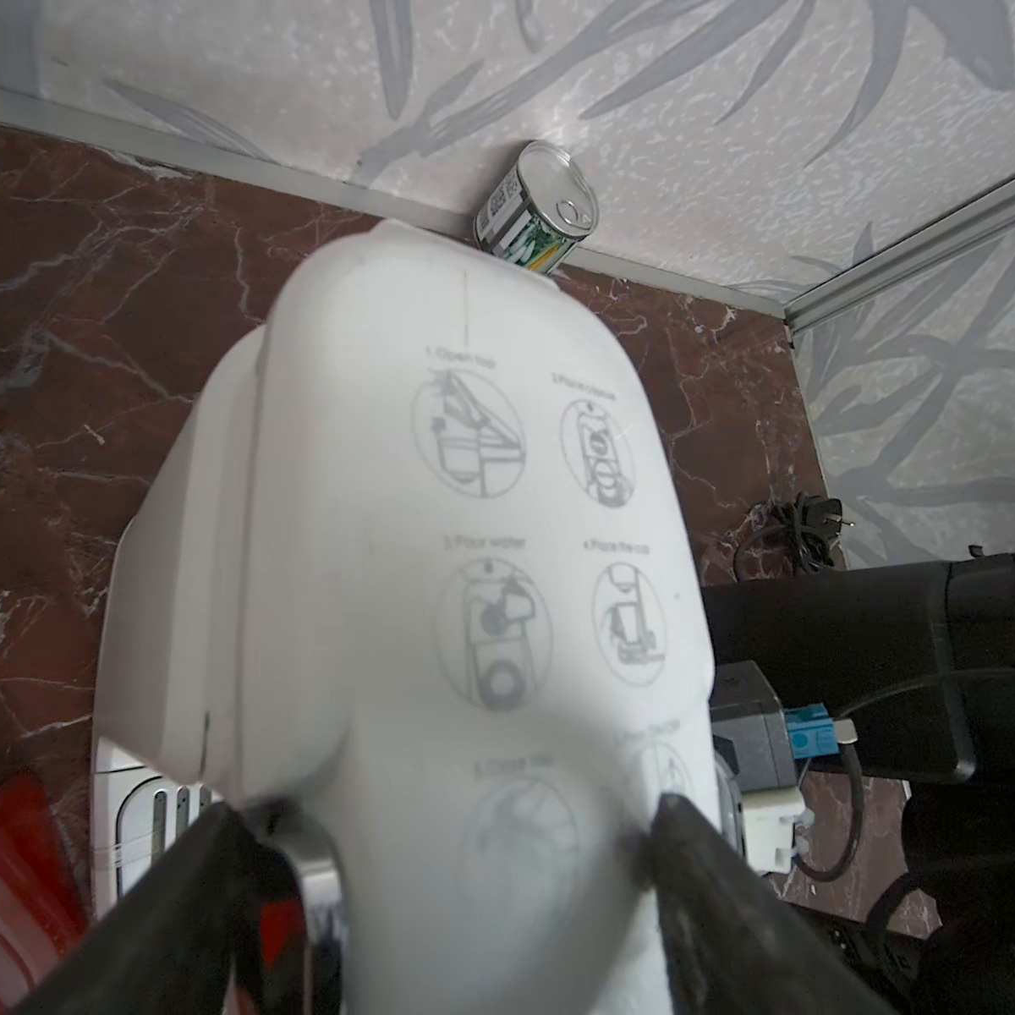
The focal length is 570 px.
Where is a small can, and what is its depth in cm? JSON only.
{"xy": [537, 216], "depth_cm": 40.5}
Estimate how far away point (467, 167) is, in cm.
43.3
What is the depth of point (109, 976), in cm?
6.3
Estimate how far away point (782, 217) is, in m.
0.572
